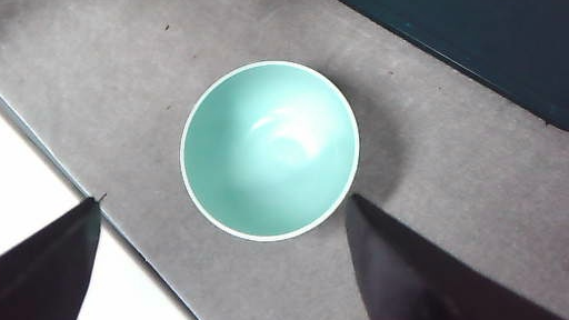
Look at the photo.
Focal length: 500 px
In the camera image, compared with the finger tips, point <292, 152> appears higher.
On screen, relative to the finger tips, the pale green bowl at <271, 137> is higher.
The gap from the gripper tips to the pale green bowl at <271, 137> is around 26 cm.
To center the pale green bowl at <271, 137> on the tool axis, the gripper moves 4 cm to the right and 10 cm down.
